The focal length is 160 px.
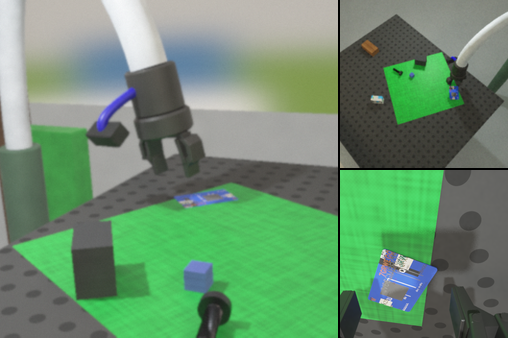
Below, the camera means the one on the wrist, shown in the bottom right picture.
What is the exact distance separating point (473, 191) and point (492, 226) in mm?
31

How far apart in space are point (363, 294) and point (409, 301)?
0.055m

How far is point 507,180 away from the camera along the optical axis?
3.91 inches

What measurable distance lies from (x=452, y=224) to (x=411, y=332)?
18.6cm

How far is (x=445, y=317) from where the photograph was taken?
0.205 meters

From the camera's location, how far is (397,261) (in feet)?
0.490

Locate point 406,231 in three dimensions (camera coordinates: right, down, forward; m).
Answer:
(-0.014, -0.018, 0.129)

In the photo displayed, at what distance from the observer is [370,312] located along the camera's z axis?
0.213 meters

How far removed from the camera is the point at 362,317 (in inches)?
8.85

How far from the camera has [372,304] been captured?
0.661 feet

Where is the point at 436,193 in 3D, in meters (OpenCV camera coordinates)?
(0.008, -0.041, 0.108)

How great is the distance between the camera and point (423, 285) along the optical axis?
0.168 m

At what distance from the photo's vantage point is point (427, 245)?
13.6 centimetres

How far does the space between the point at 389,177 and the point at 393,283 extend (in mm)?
105

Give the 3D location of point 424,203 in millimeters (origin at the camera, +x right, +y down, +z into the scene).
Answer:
(0, -36, 113)

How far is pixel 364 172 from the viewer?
0.340 ft

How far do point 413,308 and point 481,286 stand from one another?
87 millimetres
